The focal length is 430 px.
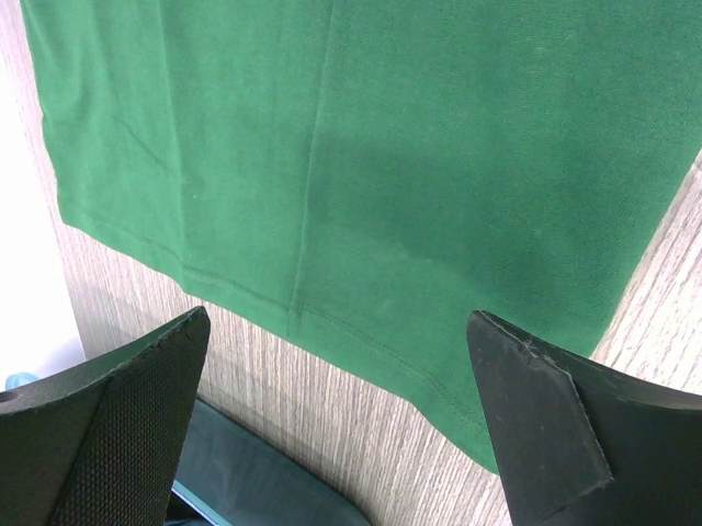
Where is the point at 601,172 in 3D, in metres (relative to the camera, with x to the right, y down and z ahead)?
(0.082, -0.031, 0.141)

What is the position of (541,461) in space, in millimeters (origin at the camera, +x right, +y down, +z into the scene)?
(42, 44, 96)

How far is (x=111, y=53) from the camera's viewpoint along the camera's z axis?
239 mm

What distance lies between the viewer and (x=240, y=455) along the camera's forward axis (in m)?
0.29

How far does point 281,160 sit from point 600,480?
0.18m

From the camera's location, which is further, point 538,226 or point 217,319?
point 217,319

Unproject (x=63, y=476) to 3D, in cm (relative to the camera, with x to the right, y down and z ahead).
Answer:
(-4.8, 3.5, 7.1)

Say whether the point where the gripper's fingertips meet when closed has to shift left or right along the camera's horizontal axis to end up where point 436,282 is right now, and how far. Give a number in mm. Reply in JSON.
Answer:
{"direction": "right", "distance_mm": 41}

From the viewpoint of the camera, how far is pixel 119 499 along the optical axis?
0.09m

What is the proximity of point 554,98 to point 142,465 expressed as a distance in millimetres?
158

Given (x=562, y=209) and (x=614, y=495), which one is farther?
(x=562, y=209)

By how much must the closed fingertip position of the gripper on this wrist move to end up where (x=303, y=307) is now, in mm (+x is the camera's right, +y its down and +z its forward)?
(-24, 5, 92)

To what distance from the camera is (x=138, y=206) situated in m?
0.28

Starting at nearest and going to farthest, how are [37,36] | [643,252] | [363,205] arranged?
[643,252]
[363,205]
[37,36]

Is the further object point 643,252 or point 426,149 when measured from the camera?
point 426,149

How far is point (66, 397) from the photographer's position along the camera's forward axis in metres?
0.07

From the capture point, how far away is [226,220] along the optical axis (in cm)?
24.6

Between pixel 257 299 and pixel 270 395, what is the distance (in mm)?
78

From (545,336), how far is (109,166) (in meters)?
0.28

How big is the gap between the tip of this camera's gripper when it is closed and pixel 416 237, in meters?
0.06

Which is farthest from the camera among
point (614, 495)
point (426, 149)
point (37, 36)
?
point (37, 36)

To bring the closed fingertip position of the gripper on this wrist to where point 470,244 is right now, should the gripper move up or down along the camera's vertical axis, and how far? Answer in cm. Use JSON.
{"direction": "up", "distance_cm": 2.7}

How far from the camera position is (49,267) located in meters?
0.38

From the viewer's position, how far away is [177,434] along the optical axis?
11.9 centimetres

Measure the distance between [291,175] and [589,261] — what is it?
0.13 meters

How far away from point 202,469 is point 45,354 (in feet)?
0.80

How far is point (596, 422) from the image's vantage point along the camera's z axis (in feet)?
0.25
